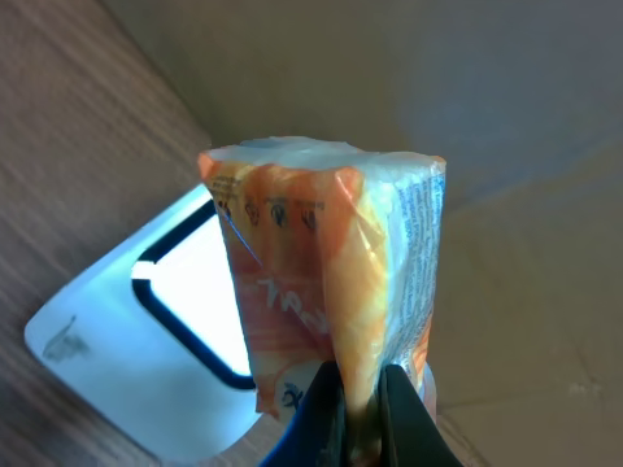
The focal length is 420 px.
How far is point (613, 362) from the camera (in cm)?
24.0
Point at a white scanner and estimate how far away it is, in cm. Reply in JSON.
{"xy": [144, 344], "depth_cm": 15.4}
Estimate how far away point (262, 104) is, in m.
0.260
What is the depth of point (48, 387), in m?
0.177
